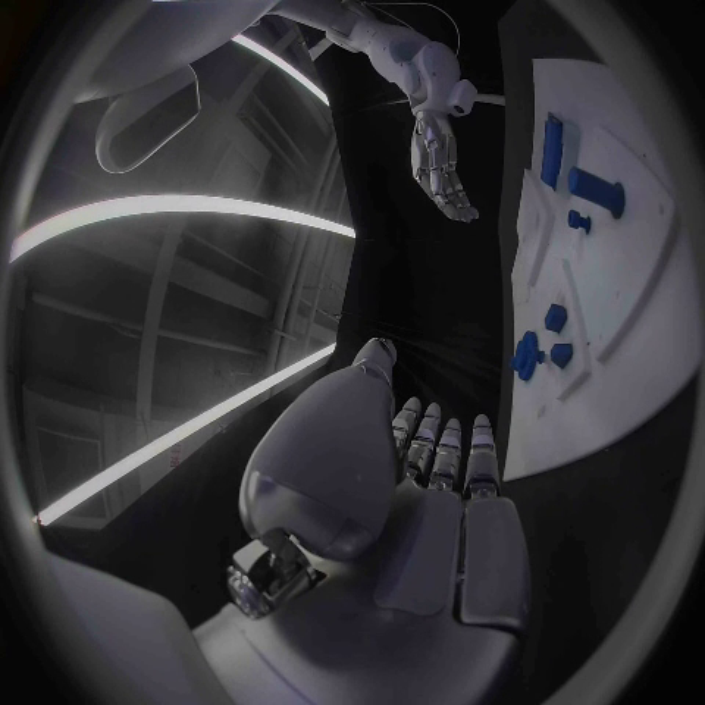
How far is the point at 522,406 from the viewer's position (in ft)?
0.672

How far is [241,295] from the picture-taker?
6.478 ft

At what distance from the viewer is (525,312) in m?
0.239

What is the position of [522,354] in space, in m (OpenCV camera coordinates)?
(0.215, 0.002, 0.203)

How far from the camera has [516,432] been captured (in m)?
0.207

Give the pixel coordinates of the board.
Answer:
[633,325]

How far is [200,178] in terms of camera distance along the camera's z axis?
4.619 ft

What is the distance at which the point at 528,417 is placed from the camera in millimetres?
180

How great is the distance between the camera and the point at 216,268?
1819 mm

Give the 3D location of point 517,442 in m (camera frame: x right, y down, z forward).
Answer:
(0.208, 0.093, 0.195)

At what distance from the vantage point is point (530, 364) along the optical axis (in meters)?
0.187
